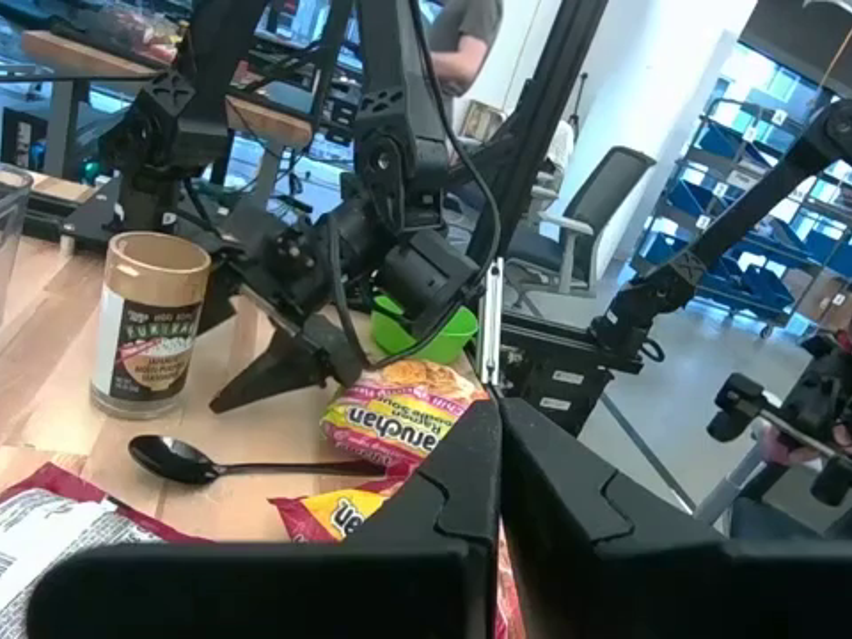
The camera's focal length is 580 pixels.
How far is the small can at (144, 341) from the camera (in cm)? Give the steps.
Actual span ~ 12.1 cm
Endpoints: (132, 418), (162, 235)
Span in pixels = sqrt((162 - 132)**2 + (418 - 235)**2) = 185 px
Distance from the camera = focal length * actual span / span in pixels = 580 * 12.1 / 185 = 37.9 cm
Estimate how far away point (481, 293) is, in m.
0.659
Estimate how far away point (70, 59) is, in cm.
156.5
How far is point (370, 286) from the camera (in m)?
0.486
